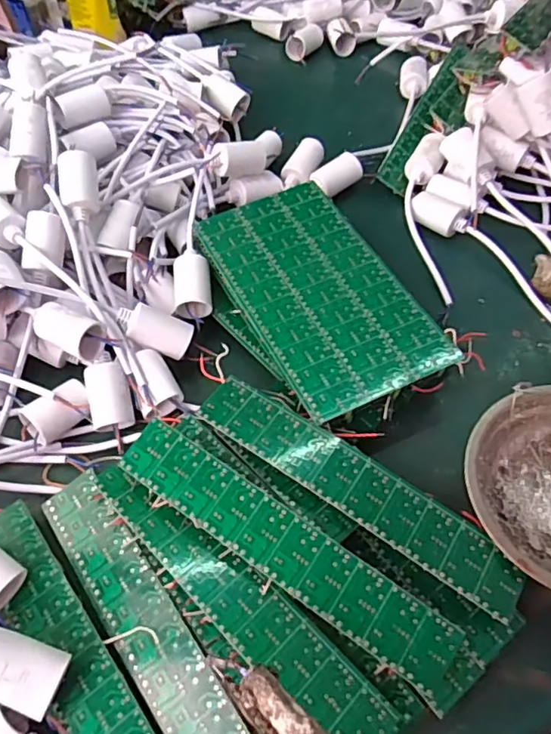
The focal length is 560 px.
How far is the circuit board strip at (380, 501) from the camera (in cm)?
32.5
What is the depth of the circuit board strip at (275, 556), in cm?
30.8
